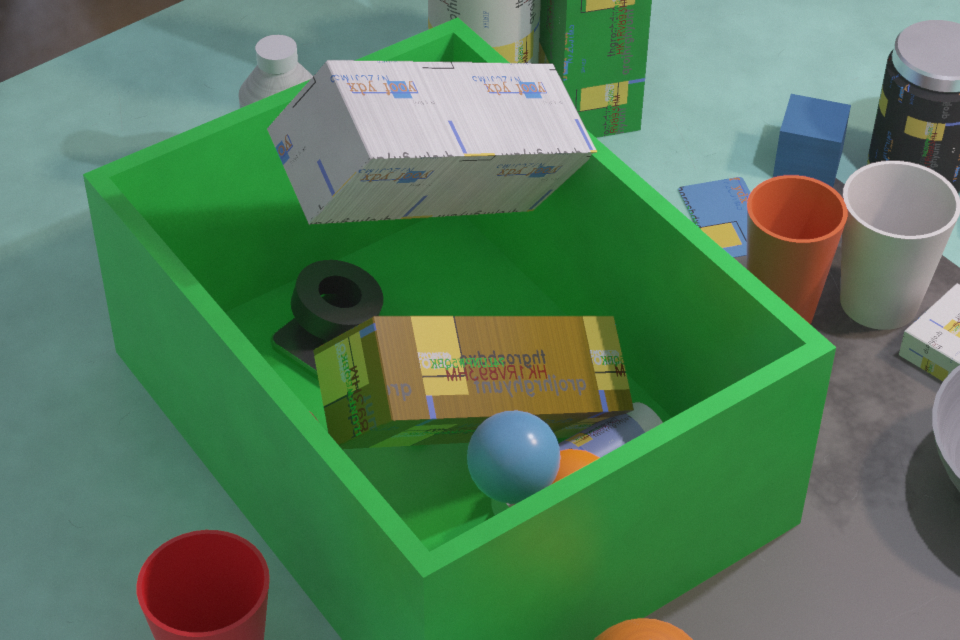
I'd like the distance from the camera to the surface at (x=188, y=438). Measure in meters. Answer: 1.32
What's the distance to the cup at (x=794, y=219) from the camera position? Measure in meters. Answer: 1.39
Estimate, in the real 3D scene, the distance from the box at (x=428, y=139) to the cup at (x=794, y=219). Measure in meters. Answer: 0.33
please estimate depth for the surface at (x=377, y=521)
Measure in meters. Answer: 1.06
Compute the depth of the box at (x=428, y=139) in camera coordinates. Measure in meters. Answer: 1.18
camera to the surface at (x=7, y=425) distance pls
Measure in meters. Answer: 1.33
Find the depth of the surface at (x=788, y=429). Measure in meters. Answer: 1.18
